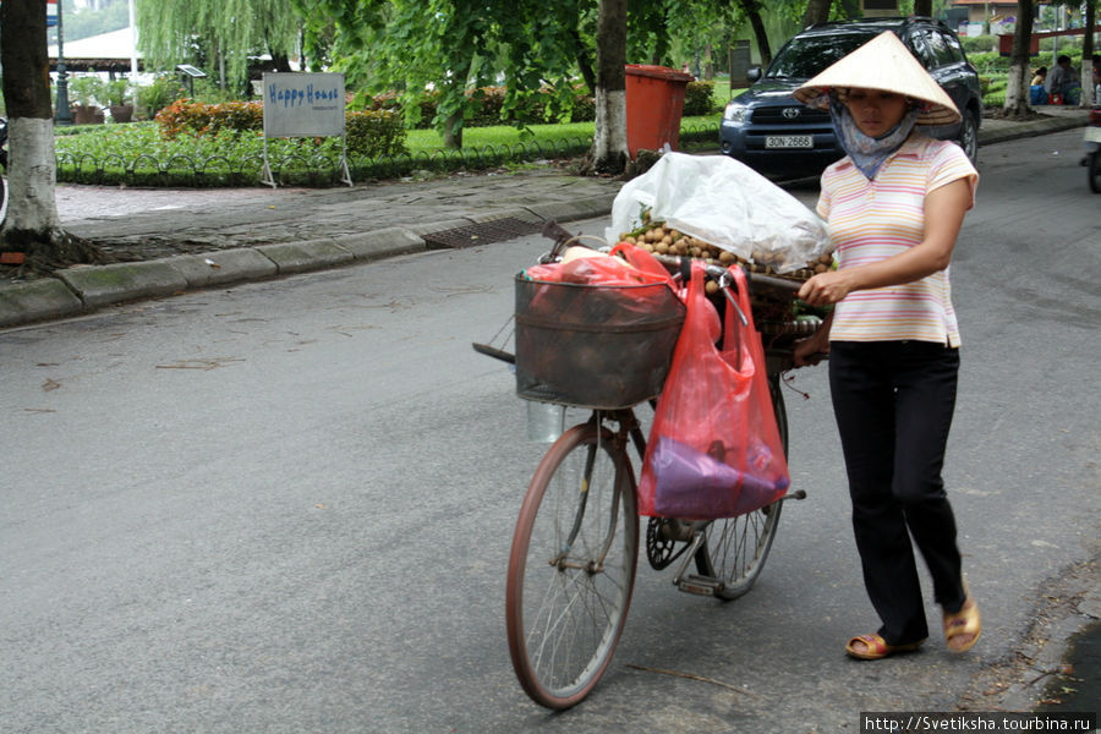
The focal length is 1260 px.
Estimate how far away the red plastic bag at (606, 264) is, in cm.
320.5
